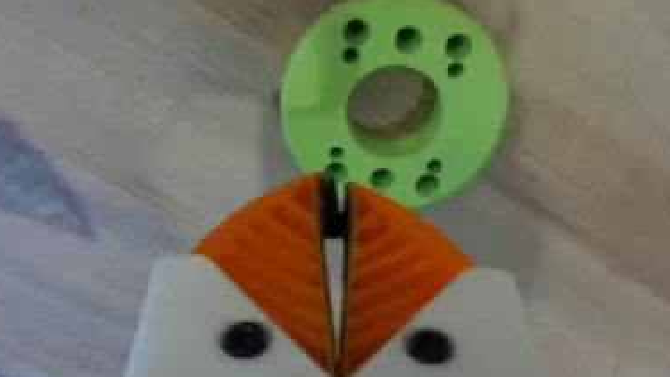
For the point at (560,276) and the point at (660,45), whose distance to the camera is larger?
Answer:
point at (560,276)
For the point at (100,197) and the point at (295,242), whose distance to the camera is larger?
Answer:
point at (100,197)
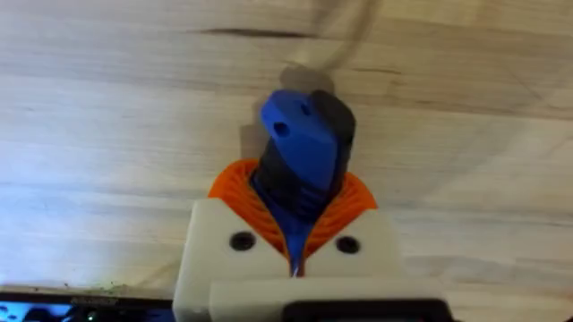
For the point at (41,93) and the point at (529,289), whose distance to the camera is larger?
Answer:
point at (529,289)
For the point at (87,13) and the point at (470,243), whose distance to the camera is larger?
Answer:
point at (470,243)
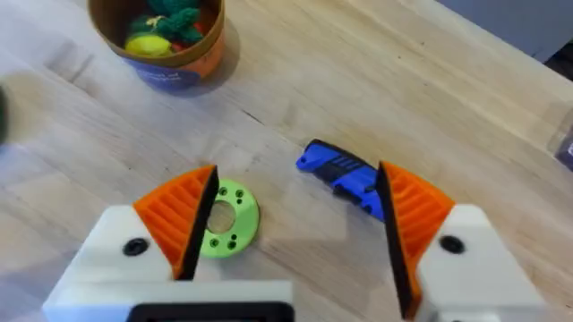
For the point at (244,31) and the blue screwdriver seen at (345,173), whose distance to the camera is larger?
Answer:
point at (244,31)
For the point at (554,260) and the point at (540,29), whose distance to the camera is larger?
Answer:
point at (540,29)
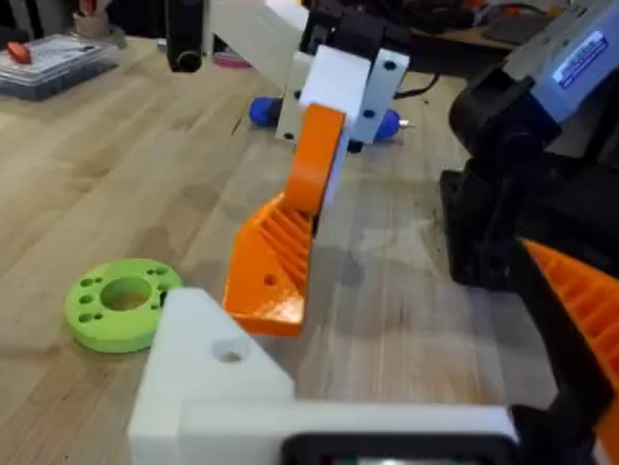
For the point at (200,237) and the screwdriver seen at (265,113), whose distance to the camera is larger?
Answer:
screwdriver seen at (265,113)
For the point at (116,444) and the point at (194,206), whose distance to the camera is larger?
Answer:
point at (194,206)
